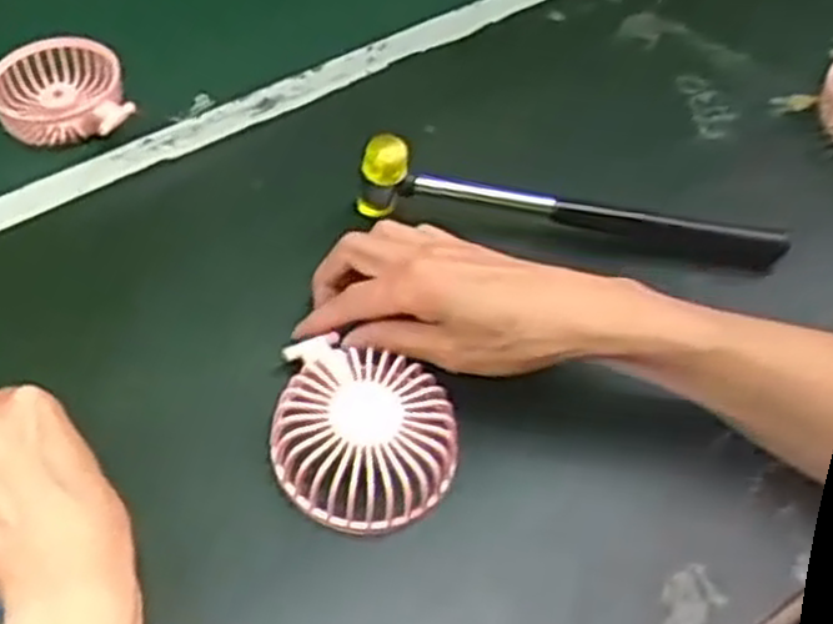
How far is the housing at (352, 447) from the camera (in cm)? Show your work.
Edges: (334, 333), (334, 531)
Actual span ≈ 9.5 cm
Span in the image = 531 - 333 = 198 px
Focal length ≈ 980 px
Distance from the camera = focal length * actual span / span in the image = 980 * 9.5 / 198 = 47.0 cm
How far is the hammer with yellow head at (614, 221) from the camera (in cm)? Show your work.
Edges: (358, 175), (786, 235)
Actual span ≈ 24.5 cm
Span in the image = sqrt((786 - 358)^2 + (235 - 175)^2) = 432 px
Distance from the camera = focal length * actual span / span in the image = 980 * 24.5 / 432 = 55.6 cm
